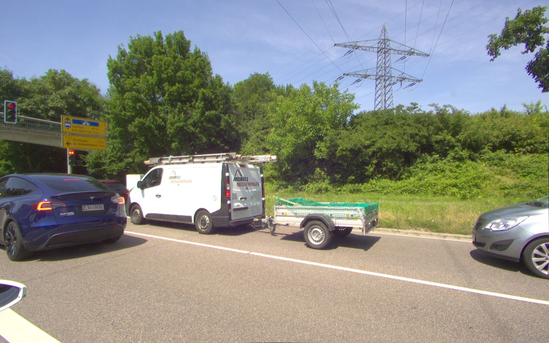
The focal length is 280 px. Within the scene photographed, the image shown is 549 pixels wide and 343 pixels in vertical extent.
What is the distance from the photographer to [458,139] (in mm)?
17370

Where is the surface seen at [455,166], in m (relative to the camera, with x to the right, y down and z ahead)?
(10.92, -0.62, 16.99)

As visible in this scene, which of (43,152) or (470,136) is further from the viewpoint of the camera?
(43,152)

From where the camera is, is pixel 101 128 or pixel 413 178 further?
pixel 101 128

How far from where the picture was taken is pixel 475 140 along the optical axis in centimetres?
1725

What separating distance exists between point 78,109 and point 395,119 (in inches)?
1432

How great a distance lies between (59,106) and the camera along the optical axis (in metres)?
31.3

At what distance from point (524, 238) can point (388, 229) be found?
3.98 meters

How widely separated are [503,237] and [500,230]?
341 mm

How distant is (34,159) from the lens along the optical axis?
112 ft

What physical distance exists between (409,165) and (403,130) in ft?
8.00

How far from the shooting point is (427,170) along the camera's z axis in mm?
17585

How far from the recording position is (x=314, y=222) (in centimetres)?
598

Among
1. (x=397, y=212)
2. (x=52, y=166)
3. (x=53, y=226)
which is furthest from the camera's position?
(x=52, y=166)

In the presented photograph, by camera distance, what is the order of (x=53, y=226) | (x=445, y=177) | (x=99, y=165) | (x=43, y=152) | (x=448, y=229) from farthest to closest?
(x=43, y=152), (x=99, y=165), (x=445, y=177), (x=448, y=229), (x=53, y=226)

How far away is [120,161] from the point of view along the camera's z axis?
30.3 metres

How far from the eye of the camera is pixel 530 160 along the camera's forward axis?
15.7 m

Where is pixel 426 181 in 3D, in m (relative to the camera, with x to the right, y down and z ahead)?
(8.71, 0.26, 16.09)

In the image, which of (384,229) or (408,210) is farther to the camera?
(408,210)

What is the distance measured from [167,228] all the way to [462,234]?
8199mm

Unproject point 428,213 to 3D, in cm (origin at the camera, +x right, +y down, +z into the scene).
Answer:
(483, 112, 882)

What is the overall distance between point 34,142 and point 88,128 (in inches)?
731

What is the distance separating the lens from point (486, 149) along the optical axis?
17.3 meters
